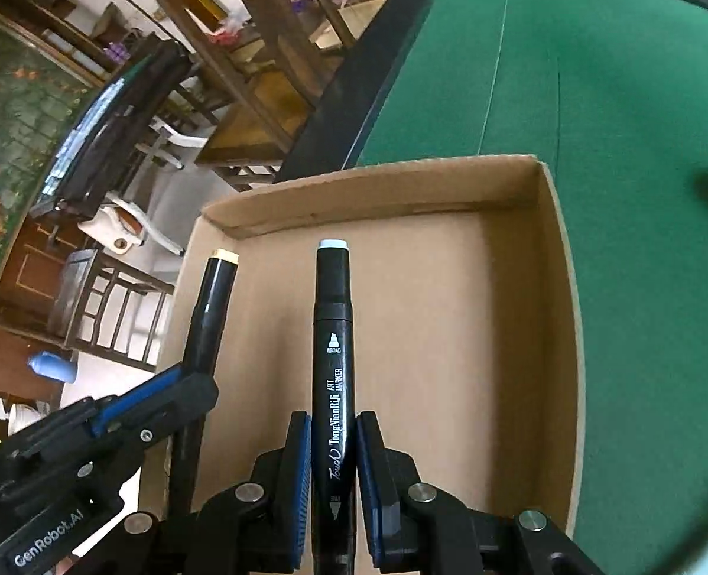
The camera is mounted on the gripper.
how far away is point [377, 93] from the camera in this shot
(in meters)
0.263 meters.
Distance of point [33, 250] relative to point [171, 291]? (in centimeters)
146.7 centimeters.
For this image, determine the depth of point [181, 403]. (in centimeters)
13.0 centimeters.
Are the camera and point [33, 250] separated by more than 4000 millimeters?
No.
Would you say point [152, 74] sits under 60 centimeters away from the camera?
No.
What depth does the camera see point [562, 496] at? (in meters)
0.095 meters.
